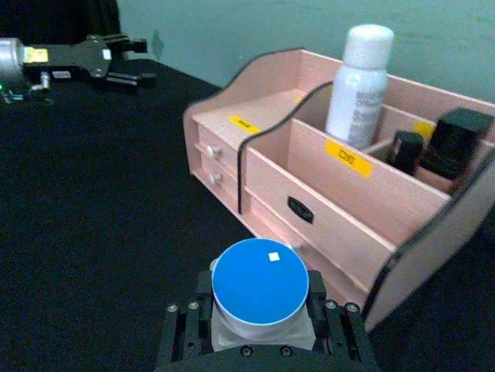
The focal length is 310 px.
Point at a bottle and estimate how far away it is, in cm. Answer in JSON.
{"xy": [360, 83], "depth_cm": 24.5}
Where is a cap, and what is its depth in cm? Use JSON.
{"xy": [368, 46], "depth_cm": 23.2}
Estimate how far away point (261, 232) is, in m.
0.317
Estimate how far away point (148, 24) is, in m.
0.818
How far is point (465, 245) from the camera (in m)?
0.307
